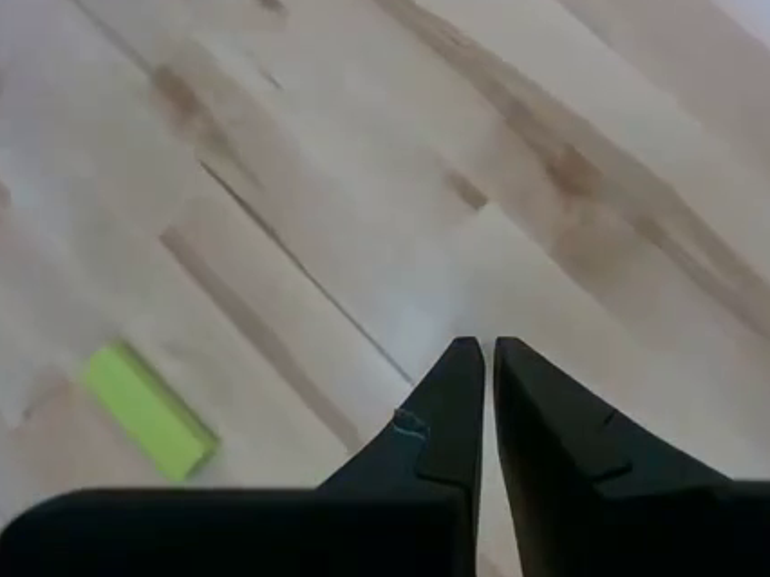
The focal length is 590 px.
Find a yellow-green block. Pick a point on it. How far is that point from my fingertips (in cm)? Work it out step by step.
Where the fingertips would meet: at (497, 368), depth ≈ 10.9 cm
Yellow-green block: at (149, 409), depth ≈ 28.5 cm
Ahead = object depth − fingertip depth = 28.5 − 10.9 = 17.6 cm
Right of the fingertips ≈ -15.2 cm
Down from the fingertips ≈ 5.0 cm
Distance = √(ahead² + right² + down²) = √(17.6² + (-15.2)² + 5.0²) = 23.8 cm
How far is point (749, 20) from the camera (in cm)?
25.9
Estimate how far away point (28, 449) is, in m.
0.310
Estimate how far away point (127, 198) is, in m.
0.307
